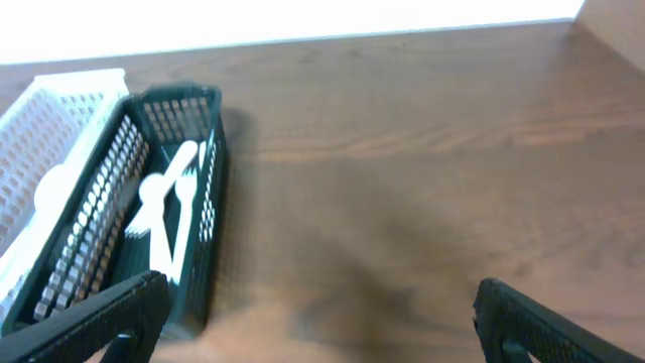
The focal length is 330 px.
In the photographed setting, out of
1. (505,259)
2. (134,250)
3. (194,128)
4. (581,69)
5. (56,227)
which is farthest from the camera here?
(581,69)

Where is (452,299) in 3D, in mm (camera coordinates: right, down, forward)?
(126, 114, 308)

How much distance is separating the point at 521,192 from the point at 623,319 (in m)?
0.148

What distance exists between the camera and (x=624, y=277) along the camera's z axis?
311 millimetres

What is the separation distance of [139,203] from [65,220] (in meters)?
0.108

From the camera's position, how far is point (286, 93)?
539mm

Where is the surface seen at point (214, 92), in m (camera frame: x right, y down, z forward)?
(-0.128, -0.107, 0.397)

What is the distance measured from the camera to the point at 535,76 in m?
0.529

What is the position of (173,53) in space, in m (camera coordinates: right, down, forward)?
(-0.290, -0.251, 0.647)

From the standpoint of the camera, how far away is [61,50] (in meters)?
0.653

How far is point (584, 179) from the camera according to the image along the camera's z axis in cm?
38.9

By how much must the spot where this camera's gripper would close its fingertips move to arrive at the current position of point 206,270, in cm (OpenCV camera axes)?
(-11.0, 5.3, 22.2)

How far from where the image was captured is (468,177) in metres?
0.402

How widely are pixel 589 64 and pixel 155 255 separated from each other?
2.341 feet

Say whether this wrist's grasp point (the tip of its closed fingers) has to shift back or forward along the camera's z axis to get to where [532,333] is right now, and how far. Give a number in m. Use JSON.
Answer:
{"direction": "back", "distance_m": 0.024}

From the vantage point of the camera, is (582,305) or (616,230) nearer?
(582,305)

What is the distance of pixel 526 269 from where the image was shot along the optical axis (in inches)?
12.68

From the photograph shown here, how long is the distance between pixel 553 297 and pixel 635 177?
21.0 centimetres

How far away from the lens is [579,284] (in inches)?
12.18

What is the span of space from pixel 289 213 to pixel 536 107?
397 millimetres

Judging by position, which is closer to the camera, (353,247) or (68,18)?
(353,247)

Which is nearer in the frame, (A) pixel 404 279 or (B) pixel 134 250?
(A) pixel 404 279

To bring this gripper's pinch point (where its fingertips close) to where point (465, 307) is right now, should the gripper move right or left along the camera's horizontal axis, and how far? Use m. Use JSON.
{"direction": "right", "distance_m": 0.136}

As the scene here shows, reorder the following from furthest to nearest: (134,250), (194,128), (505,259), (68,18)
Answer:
(68,18)
(194,128)
(134,250)
(505,259)

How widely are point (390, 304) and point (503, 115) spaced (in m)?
0.334

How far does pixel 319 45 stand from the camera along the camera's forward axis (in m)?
0.631

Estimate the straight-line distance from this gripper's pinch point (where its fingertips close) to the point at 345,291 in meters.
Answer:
0.238
